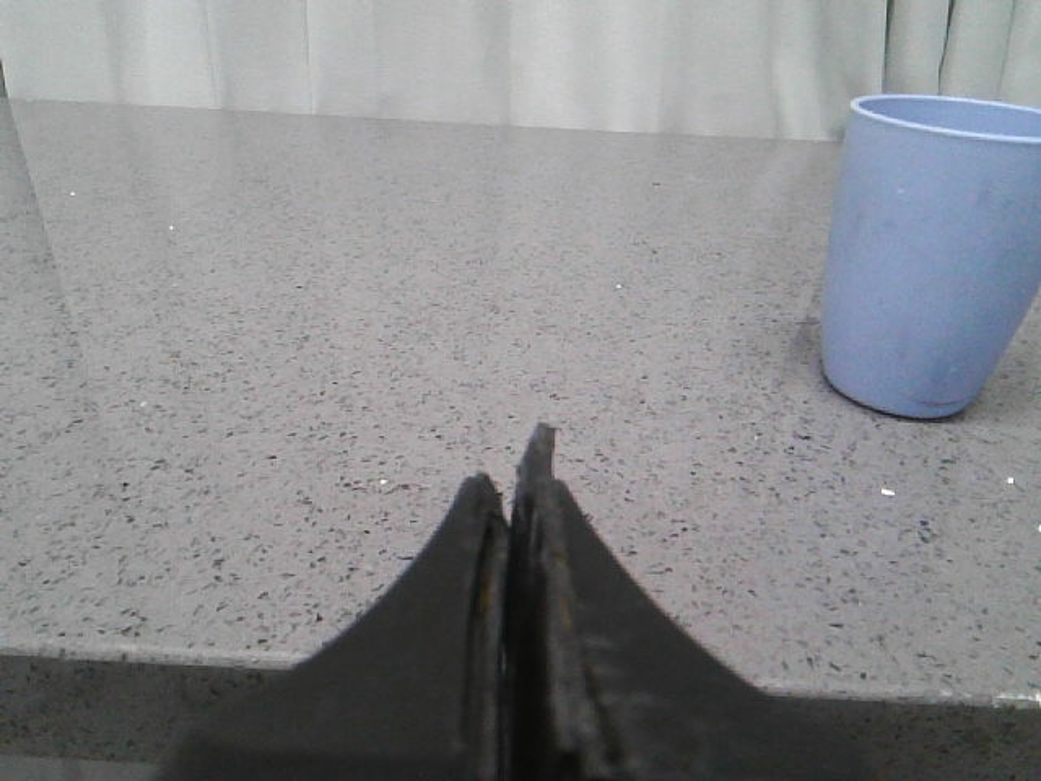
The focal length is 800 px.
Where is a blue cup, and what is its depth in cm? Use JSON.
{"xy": [934, 251], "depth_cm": 26.0}
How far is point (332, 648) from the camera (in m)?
0.068
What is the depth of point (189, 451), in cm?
25.9
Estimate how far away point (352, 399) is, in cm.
29.2
